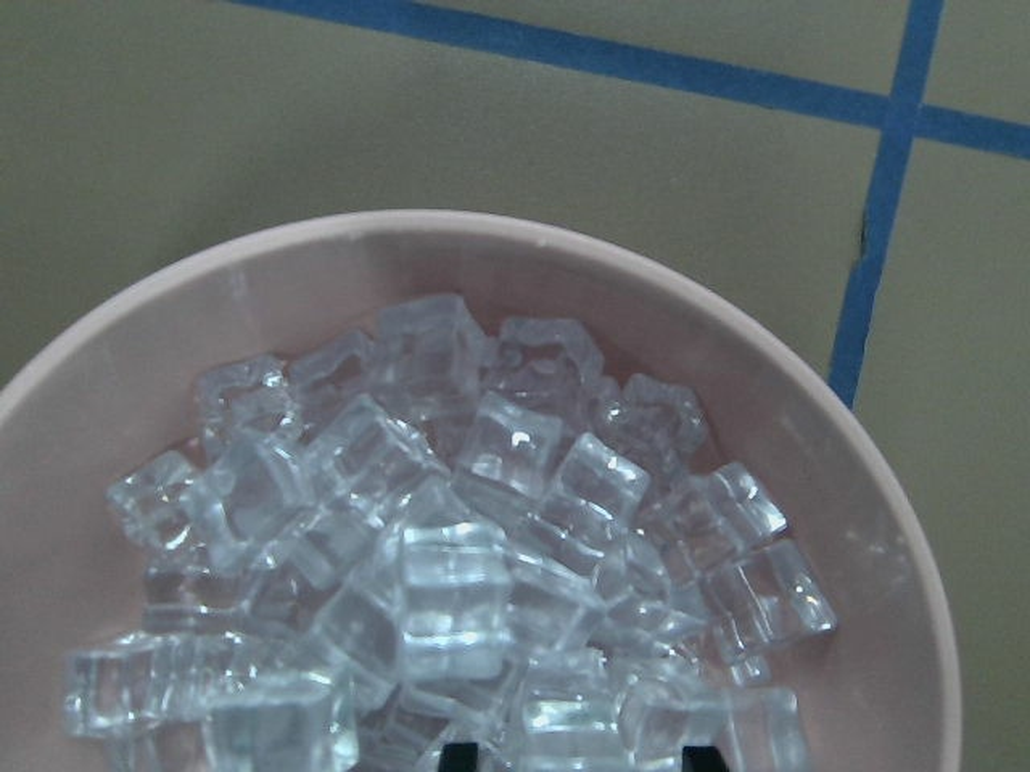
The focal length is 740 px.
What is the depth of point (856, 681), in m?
0.164
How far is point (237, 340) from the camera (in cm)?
16.4
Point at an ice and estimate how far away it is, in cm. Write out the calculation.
Location: (245, 394)
Edges: (200, 416), (289, 393)
Size in pixels = √((289 − 200)² + (416 − 393)²) = 92 px
Physical size ≈ 2.1 cm
Distance from the camera = focal length × physical size / size in pixels = 740 × 2.1 / 92 = 16.9 cm
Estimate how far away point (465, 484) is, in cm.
17.5
